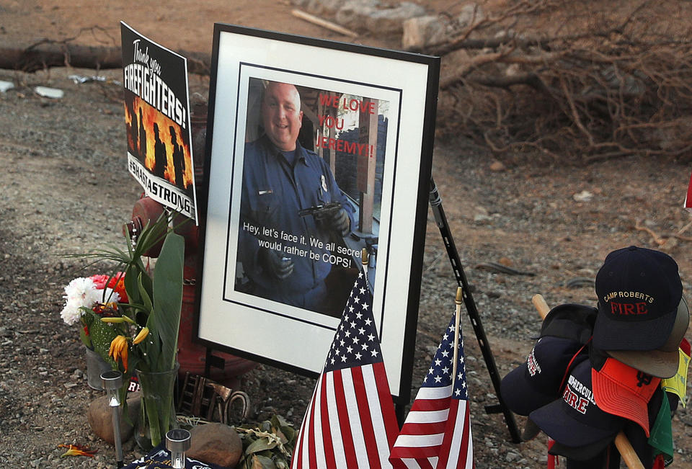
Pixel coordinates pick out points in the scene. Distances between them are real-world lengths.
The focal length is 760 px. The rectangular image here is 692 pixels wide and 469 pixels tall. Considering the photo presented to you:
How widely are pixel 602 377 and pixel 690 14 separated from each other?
10.1 meters

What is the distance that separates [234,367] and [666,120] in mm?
7489

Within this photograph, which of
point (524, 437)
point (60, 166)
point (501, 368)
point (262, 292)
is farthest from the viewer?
point (60, 166)

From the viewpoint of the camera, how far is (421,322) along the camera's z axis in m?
4.93

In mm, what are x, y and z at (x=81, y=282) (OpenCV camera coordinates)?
(-1079, 197, 3098)

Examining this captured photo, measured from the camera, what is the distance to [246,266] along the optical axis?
10.2 ft

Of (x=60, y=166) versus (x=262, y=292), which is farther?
(x=60, y=166)

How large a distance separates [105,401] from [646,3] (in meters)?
8.17

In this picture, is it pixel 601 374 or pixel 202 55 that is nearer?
pixel 601 374

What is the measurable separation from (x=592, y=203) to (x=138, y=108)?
584 cm

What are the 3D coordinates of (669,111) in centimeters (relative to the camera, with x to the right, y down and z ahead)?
(392, -149, 920)

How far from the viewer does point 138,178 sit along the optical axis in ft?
11.5

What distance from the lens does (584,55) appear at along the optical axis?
346 inches

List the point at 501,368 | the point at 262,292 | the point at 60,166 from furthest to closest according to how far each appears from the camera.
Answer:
1. the point at 60,166
2. the point at 501,368
3. the point at 262,292

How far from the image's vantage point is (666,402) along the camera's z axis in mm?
2188

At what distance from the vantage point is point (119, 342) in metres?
2.76

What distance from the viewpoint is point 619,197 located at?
809cm

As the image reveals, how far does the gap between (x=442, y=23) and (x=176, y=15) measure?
21.7ft

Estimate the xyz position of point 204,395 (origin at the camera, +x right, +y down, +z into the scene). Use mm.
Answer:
(-613, 699, 3283)

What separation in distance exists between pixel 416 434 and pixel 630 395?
1.98 feet

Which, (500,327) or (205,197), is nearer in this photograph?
(205,197)

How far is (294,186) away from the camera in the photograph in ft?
9.64

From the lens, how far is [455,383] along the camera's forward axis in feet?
6.88
